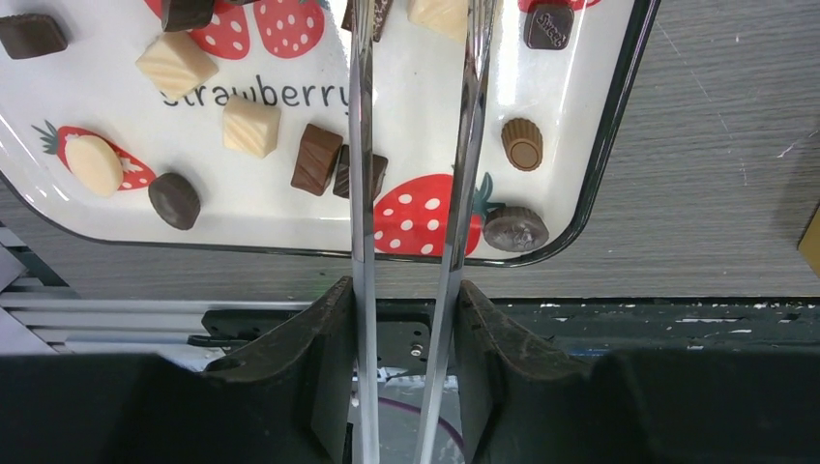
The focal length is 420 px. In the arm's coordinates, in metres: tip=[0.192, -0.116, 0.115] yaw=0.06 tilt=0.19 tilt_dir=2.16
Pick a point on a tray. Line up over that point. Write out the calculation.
Tray: pixel (290, 208)
Going straight down, the gripper lands at: (423, 145)
Offset right in the picture ≈ -0.085 m
Offset up in the picture ≈ -0.051 m
Picture right, in the arm's axes = (cos(yaw), sin(yaw)) = (cos(0.06), sin(0.06)) = (0.998, 0.060)
Picture up, in the arm's axes = (-sin(yaw), cos(yaw)) = (-0.060, 0.998)
Move = offset right · picture right + offset up · picture up = -0.085 · (0.998, 0.060) + (-0.051) · (-0.060, 0.998) = (-0.082, -0.056) m
New position = tip + move = (0.192, -0.116) + (-0.082, -0.056) = (0.110, -0.172) m
Length of the move = √((-0.082)² + (-0.056)²) = 0.099 m
Lined up already (within 0.02 m)? 0.099 ≥ 0.02, so no
